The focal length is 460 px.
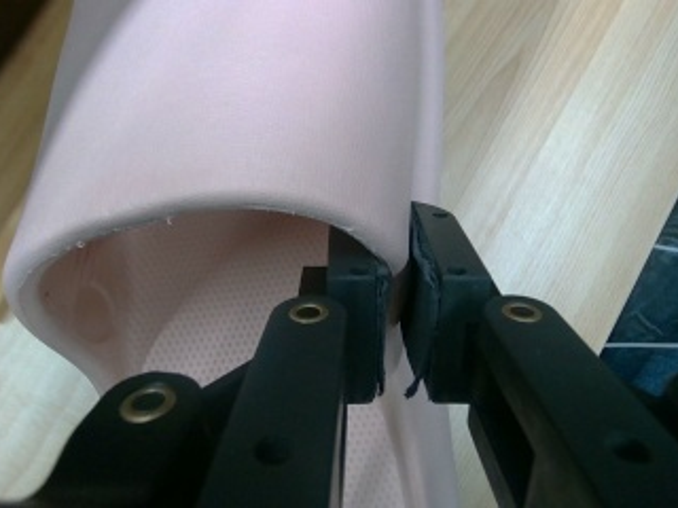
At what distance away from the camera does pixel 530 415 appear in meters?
0.060

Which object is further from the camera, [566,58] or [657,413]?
[566,58]

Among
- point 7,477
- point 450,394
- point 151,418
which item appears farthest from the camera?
point 7,477

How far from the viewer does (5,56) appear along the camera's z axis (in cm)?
26.7

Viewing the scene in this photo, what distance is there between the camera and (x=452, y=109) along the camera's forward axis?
26.7 cm

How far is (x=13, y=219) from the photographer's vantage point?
255 millimetres

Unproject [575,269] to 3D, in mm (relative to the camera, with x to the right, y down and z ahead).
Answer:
(135, 9, 256)

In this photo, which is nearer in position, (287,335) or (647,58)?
(287,335)

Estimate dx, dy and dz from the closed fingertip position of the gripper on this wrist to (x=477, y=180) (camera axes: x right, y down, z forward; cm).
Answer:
(6.5, -4.4, 15.1)

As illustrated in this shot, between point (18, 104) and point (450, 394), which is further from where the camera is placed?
point (18, 104)

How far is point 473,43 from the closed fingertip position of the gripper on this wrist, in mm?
215

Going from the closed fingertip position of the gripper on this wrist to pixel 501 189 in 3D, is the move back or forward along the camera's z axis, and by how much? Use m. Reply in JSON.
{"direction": "forward", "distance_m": 0.150}

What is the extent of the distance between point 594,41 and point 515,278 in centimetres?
15.3

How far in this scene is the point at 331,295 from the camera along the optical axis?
0.087 meters

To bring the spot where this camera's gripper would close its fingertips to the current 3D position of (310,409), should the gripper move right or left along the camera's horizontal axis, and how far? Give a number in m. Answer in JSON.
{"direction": "left", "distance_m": 0.018}

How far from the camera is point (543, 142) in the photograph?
0.264 metres

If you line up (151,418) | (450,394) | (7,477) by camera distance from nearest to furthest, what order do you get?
(151,418)
(450,394)
(7,477)

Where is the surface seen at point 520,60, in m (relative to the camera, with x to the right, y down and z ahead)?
(0.108, -0.116, 0.269)

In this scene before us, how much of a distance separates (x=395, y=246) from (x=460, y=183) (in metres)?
0.179

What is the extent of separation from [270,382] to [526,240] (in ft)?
0.748

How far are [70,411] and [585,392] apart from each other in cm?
27.1

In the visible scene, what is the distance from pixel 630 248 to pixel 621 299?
30 millimetres

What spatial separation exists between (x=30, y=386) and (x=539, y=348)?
0.277m

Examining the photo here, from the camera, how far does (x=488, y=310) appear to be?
3.11 inches

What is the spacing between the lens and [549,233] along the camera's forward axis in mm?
258

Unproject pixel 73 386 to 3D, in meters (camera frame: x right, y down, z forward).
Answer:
(-0.144, 0.072, 0.254)

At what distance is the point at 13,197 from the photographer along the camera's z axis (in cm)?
25.9
